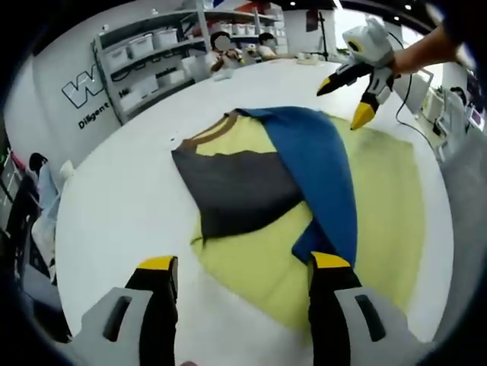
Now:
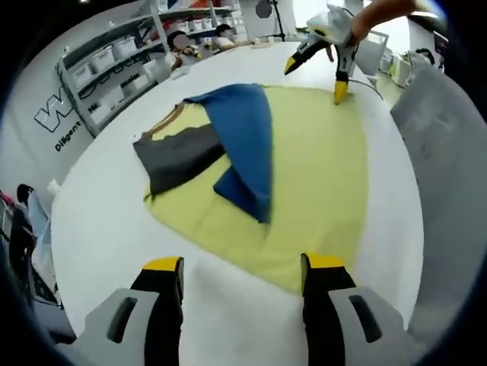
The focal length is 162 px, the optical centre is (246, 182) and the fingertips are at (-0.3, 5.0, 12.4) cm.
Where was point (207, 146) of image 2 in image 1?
[278, 186]
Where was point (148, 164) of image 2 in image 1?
[195, 190]
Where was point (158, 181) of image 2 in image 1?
[213, 221]
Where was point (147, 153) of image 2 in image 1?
[192, 171]
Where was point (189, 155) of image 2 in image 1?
[255, 192]
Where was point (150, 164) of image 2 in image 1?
[199, 192]
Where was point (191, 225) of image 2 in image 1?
[262, 293]
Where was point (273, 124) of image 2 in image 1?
[350, 169]
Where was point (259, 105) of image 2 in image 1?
[335, 143]
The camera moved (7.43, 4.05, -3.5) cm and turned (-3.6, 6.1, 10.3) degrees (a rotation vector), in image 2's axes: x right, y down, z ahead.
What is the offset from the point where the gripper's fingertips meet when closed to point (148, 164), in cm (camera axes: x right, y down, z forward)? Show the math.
Same point in image 1: (195, 190)
Lens distortion: too large to triangulate
Depth: about 22.4 cm
Right of the camera: about -15.8 cm
Down from the camera: about -2.9 cm
From the fingertips = (right, down, depth) - fingertips = (-15.8, -2.9, 22.4) - (-0.3, 5.0, 12.4) = (-15.5, -7.9, 10.0) cm
Between the fingers? no
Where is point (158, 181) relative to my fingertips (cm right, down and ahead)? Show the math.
Same point in image 1: (213, 221)
Lens distortion: too large to triangulate
Depth: about 19.8 cm
Right of the camera: about -12.0 cm
Down from the camera: about -0.2 cm
From the fingertips = (right, down, depth) - fingertips = (-12.0, -0.2, 19.8) - (-0.3, 5.0, 12.4) = (-11.7, -5.2, 7.4) cm
Between the fingers? no
